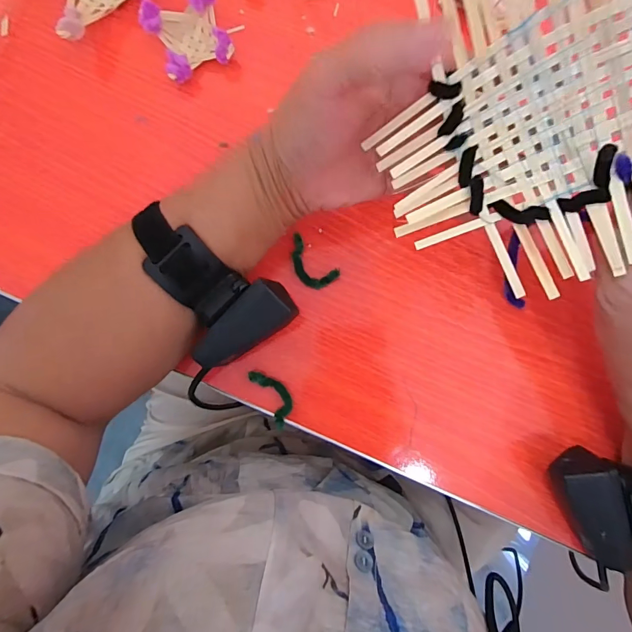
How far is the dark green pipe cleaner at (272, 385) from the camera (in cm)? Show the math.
Opposite edges: (249, 371), (283, 425)
Real size ≈ 4.6 cm
Size in the image = √((283 - 249)² + (425 - 371)²) = 64 px
Focal length ≈ 390 px
Depth = focal length · real size / size in the image = 390 · 4.6 / 64 = 28.0 cm
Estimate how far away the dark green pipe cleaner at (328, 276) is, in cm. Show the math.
Opposite edges: (293, 235), (339, 277)
Real size ≈ 4.6 cm
Size in the image = √((339 - 293)² + (277 - 235)²) = 62 px
Depth = focal length · real size / size in the image = 390 · 4.6 / 62 = 28.9 cm
